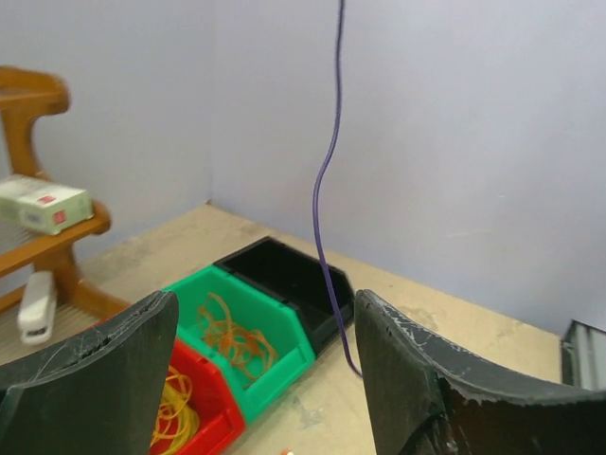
Query: Which of the point at [30, 31] or the point at [169, 148] is the shorter distance from the camera?
Result: The point at [30, 31] is nearer.
Query: Which has the lower depth value, the stapler near [36, 305] or the black bin near [294, 280]?
Result: Going with the stapler.
Query: Does the point at [464, 375] lie beyond 100 millimetres of the camera?
Result: No
Query: How far back from the lens is the white box near [34, 203]?
Result: 399 millimetres, roughly.
Query: Is distance camera to the point at [36, 346] smaller than 200 millimetres?
Result: No
Query: Given 230 millimetres, is the point at [525, 40] nearer the camera than that?
Result: No
Query: Q: distance between the white box near [34, 203] and the stapler near [36, 305]?
Result: Just about 139 millimetres.
